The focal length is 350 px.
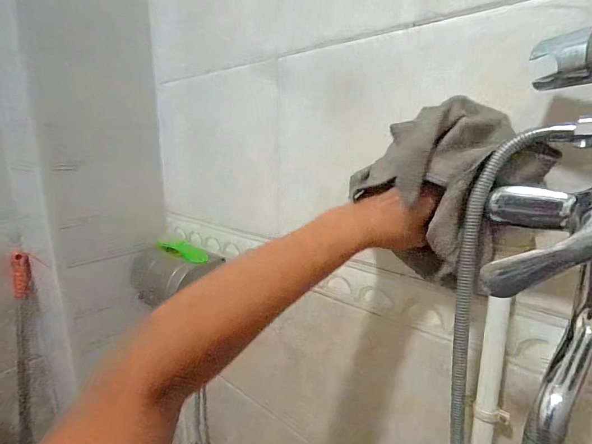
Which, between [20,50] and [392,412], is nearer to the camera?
[392,412]

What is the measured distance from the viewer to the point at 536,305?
1.179 ft

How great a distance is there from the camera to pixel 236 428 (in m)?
0.901

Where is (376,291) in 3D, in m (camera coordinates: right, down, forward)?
(0.115, 0.099, 0.494)

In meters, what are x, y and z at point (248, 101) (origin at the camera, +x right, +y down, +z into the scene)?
(-0.081, -0.205, 0.589)

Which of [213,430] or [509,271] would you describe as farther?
[213,430]

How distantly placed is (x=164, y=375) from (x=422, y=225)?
27.5 centimetres

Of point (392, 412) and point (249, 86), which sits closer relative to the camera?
point (392, 412)

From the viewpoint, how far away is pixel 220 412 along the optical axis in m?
0.915

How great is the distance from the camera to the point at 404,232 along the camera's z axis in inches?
14.17

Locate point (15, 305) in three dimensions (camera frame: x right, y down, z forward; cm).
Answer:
(-68.7, 20.4, 84.9)

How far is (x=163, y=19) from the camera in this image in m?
0.791

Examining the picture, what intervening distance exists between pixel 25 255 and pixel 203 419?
604 millimetres

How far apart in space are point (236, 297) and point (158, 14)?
766mm

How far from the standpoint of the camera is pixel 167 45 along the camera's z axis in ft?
2.669

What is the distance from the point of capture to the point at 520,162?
30.9 centimetres

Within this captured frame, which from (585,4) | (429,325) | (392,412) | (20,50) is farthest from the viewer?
(20,50)

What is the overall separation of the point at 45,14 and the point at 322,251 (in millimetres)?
776

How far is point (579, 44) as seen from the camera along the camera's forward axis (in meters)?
0.251

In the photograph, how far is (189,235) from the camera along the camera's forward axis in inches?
32.51

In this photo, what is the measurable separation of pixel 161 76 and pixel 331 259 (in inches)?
27.80

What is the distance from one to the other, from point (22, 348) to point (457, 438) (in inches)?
39.31

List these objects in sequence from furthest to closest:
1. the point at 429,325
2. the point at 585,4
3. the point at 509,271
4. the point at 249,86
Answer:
the point at 249,86 → the point at 429,325 → the point at 585,4 → the point at 509,271
